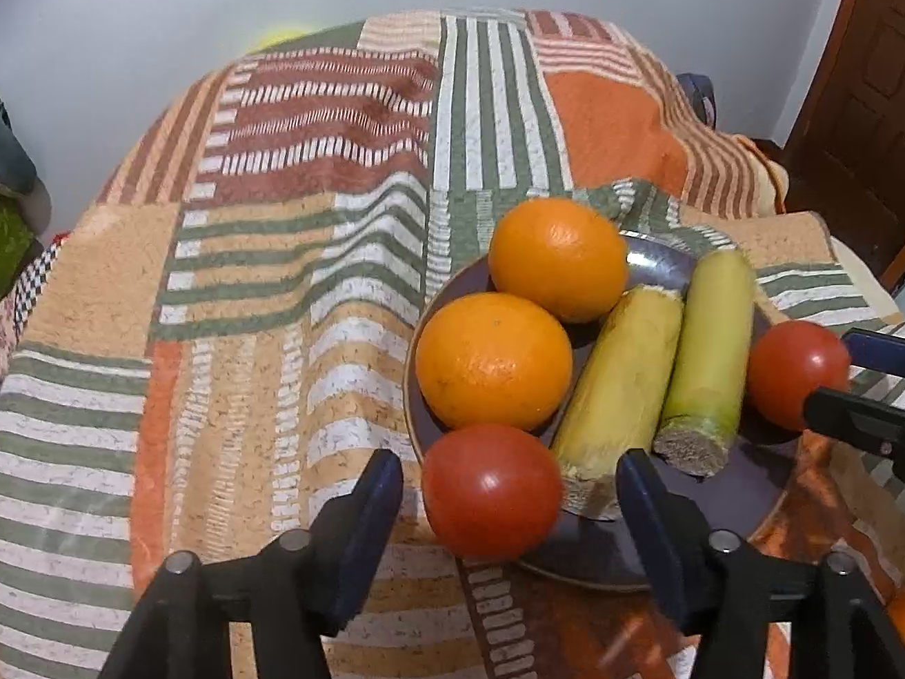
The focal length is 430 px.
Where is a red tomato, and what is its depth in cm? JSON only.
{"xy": [494, 490], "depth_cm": 12.2}
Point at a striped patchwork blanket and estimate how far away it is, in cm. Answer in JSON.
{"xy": [235, 318], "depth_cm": 20.9}
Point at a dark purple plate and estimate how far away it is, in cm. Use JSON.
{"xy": [752, 490], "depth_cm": 15.9}
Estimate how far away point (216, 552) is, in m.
0.137
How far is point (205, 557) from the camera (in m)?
0.132
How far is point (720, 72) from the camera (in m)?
1.289
